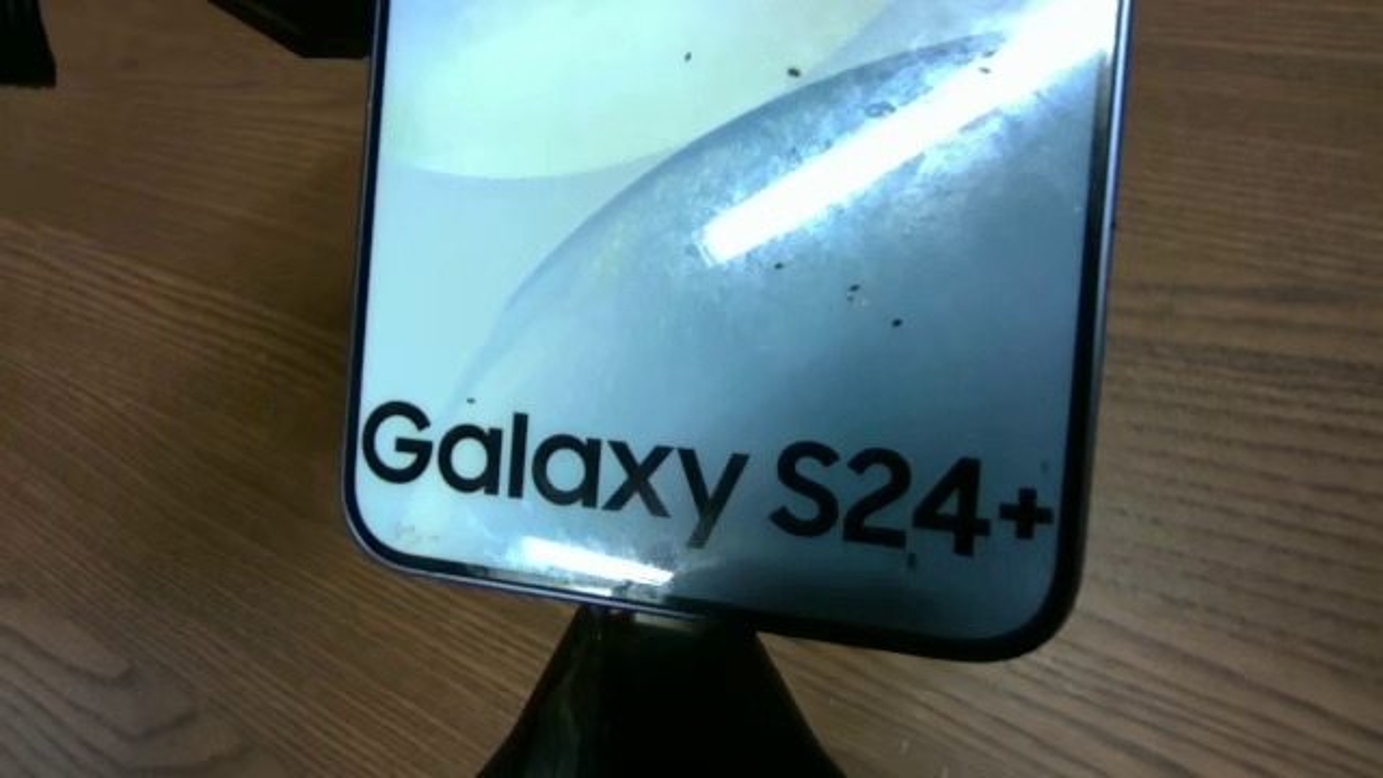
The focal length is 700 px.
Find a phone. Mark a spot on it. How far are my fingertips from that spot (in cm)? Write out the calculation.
Where the fingertips would meet: at (683, 643), depth ≈ 9.5 cm
Phone: at (731, 266), depth ≈ 6.6 cm
Ahead = object depth - fingertip depth = 6.6 - 9.5 = -2.9 cm
Right of the fingertips ≈ 0.5 cm
Down from the fingertips ≈ -4.6 cm
Straight-line distance = √(ahead² + right² + down²) = √((-2.9)² + 0.5² + (-4.6)²) = 5.5 cm
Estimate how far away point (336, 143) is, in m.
0.37
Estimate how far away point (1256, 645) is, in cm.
19.9
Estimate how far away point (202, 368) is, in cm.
34.0
